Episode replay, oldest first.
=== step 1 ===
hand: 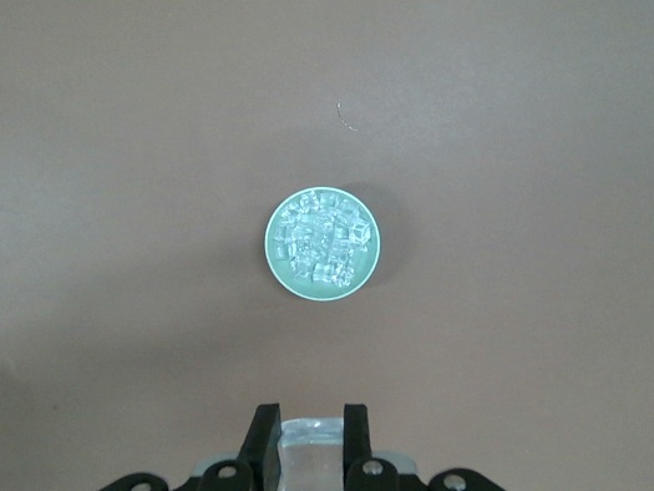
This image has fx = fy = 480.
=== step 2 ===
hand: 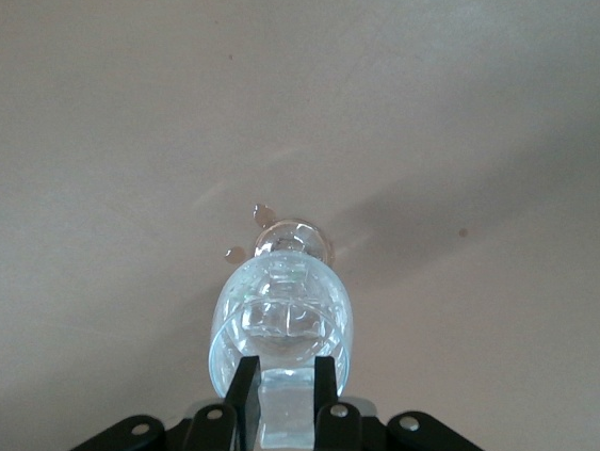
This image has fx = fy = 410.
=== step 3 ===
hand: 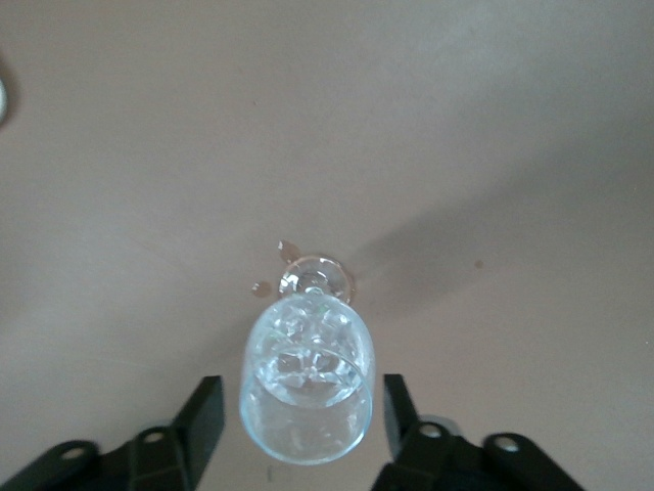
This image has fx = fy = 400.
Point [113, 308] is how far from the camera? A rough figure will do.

388 mm.

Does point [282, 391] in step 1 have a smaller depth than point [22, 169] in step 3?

No.

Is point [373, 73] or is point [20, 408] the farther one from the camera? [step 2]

Point [20, 408].

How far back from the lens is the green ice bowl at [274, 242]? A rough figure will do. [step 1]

576 mm.

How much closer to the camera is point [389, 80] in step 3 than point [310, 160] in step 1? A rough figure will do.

251 mm.

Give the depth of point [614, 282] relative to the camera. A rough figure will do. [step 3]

382 mm.

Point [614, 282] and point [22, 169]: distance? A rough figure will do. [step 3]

573 mm.

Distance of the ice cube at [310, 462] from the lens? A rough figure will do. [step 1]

157 mm.

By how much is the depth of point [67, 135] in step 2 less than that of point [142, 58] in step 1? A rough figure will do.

222 mm.

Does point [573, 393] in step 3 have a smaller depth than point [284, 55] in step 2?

No.

